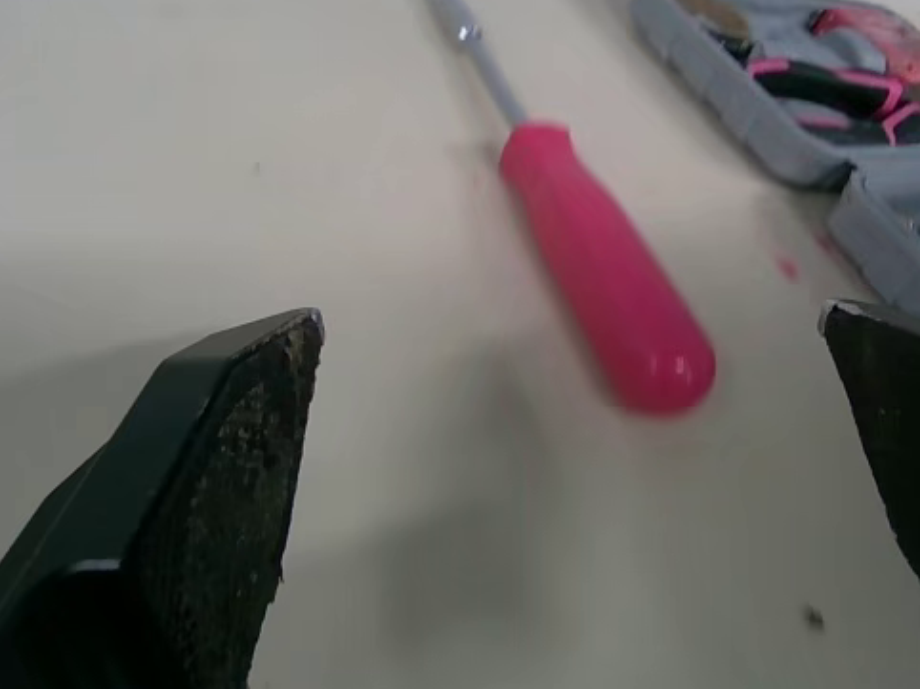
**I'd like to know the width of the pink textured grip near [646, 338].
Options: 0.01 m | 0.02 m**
0.02 m

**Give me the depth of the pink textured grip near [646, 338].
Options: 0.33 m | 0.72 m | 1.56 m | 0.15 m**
0.15 m

